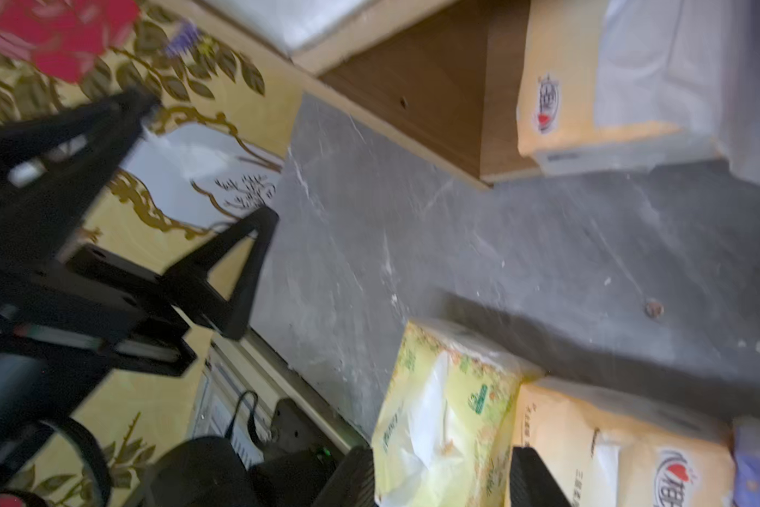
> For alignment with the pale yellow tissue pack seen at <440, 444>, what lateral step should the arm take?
About 0.2 centimetres to the right, I think.
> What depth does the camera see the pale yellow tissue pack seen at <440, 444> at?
Looks like 22.9 centimetres.
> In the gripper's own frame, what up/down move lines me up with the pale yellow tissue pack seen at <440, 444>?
It's 11.2 centimetres down.
